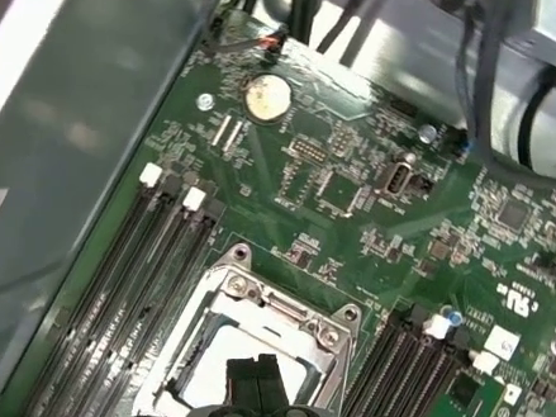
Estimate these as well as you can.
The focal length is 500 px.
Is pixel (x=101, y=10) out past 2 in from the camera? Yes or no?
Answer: Yes
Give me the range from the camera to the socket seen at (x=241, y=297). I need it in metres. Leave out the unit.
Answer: 0.222
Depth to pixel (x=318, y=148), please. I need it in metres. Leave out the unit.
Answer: 0.227
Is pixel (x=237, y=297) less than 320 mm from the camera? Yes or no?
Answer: Yes
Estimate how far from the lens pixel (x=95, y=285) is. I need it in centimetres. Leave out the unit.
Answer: 21.5
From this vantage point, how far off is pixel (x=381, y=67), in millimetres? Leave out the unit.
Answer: 244
